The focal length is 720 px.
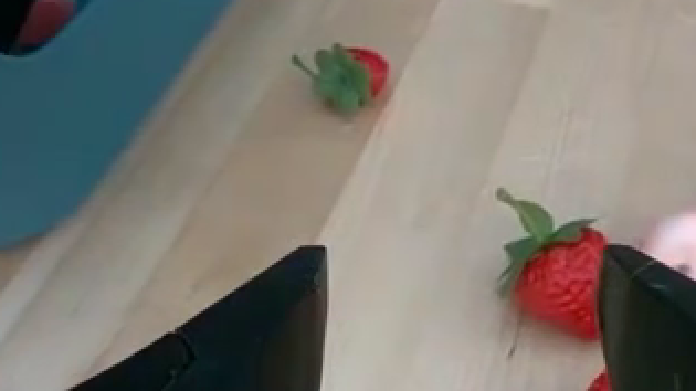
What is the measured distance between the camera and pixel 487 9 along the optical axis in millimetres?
304

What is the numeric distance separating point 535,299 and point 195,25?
6.72 inches

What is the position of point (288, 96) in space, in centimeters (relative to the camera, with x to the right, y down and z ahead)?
(-2.4, -4.0, 28.9)

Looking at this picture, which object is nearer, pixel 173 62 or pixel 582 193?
pixel 582 193

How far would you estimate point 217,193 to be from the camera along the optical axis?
268mm

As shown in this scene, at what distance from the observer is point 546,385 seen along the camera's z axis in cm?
21.7

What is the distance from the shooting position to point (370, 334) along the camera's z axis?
0.763 feet

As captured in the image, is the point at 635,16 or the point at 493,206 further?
the point at 635,16

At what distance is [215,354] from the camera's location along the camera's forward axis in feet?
0.24

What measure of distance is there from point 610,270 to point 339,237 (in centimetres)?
16.1

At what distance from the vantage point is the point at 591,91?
27.4cm

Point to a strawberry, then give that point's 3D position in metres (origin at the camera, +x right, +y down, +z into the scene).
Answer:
[560, 275], at (0.062, 0.023, 0.207)

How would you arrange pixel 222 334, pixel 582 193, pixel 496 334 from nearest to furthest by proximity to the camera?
pixel 222 334
pixel 496 334
pixel 582 193

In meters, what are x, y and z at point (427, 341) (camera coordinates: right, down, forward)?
(0.026, 0.046, 0.229)

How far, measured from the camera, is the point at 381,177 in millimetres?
264

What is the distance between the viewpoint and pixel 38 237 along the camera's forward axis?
10.47 inches

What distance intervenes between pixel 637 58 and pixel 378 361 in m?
0.16

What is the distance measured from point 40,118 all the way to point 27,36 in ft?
0.27
